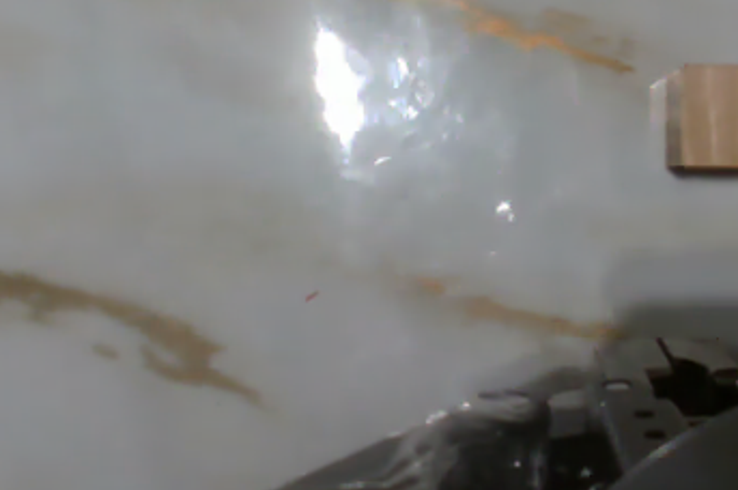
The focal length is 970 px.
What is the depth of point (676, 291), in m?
0.310
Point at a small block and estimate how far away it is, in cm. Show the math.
Position in the image: (726, 117)
Endpoints: (725, 65), (725, 170)
Size in the image = 170 - 65 = 105 px
True size ≈ 3.1 cm
Distance from the camera = focal length · true size / size in the image = 970 · 3.1 / 105 = 28.6 cm
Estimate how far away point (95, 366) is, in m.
0.311
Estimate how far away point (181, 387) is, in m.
0.310
